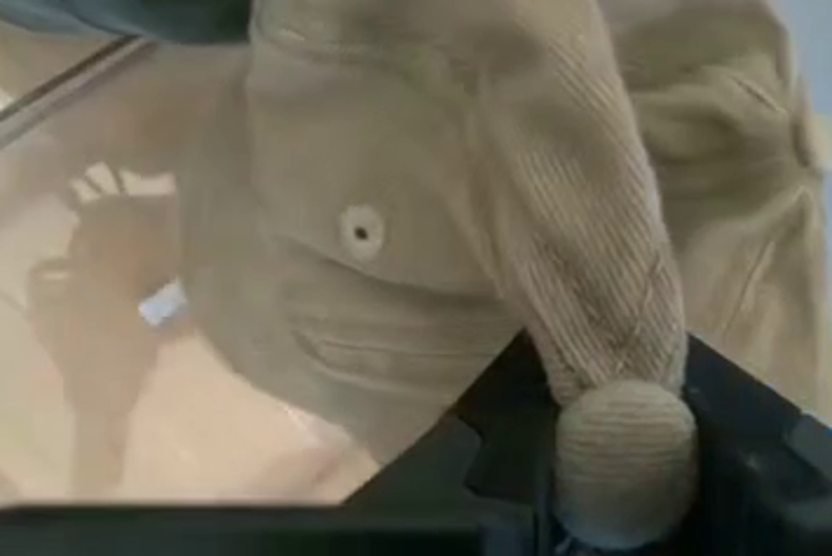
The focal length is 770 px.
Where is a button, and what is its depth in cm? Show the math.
Pixel: (619, 425)
Edges: (626, 381), (626, 547)
Size in the image = 547 − 381 = 166 px
Real size ≈ 1.7 cm
Depth = focal length × real size / size in the image = 770 × 1.7 / 166 = 7.9 cm
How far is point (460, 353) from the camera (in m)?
0.127
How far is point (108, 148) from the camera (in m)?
0.268
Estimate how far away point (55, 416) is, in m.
0.262
